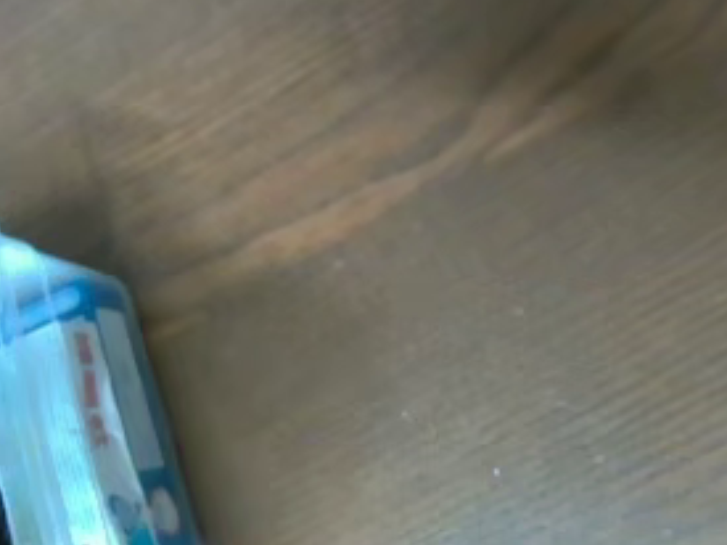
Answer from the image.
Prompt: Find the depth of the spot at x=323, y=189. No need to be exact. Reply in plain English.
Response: It's roughly 38 cm from the lens.

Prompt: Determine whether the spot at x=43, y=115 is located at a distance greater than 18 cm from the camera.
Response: yep

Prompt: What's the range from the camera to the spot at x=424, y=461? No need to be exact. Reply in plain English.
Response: It's about 35 cm away.

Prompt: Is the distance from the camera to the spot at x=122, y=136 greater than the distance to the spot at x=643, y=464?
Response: yep

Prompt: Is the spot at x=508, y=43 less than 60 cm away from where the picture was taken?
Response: yep

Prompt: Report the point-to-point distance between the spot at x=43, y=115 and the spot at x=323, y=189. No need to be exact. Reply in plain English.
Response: Approximately 16 cm.

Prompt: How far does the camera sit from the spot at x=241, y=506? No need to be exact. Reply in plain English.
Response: Looks like 37 cm.

